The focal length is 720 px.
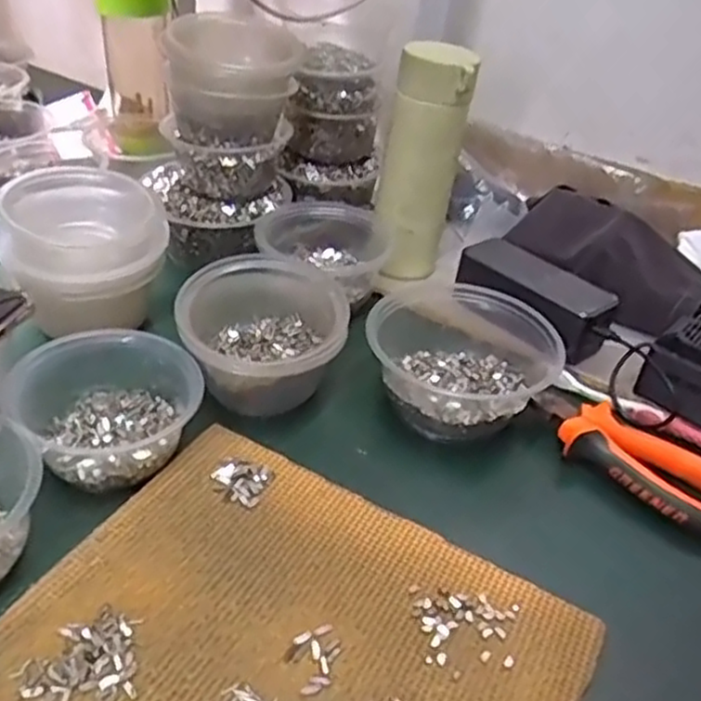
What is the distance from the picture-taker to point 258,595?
38.7 centimetres

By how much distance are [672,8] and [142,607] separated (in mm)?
682

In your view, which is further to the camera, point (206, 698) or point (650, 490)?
point (650, 490)

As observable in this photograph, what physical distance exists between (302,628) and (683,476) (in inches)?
11.14

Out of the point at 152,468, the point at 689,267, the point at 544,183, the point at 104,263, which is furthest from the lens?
the point at 544,183

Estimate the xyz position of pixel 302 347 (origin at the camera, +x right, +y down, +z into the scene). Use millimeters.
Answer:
(-35, -2, 526)

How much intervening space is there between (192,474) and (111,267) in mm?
189

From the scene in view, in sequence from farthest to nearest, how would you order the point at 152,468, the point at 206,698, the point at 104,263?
the point at 104,263
the point at 152,468
the point at 206,698

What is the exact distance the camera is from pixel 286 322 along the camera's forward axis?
0.548 metres

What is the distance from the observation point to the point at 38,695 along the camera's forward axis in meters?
0.331

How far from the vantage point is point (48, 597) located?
0.375 m

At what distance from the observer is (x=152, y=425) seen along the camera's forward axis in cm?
46.9

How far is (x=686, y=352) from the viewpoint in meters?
0.522

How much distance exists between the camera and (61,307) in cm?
53.9

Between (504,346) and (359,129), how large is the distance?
0.819 feet

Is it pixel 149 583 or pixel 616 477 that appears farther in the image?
pixel 616 477

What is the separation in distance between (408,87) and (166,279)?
0.872ft

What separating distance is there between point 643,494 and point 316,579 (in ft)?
0.729

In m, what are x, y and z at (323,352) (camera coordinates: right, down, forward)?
(-0.018, 0.001, 0.481)

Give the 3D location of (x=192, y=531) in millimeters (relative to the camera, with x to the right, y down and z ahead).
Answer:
(-91, 105, 416)

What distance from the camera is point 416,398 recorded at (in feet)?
1.628

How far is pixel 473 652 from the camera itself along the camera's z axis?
370 mm

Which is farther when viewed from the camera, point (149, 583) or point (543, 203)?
point (543, 203)
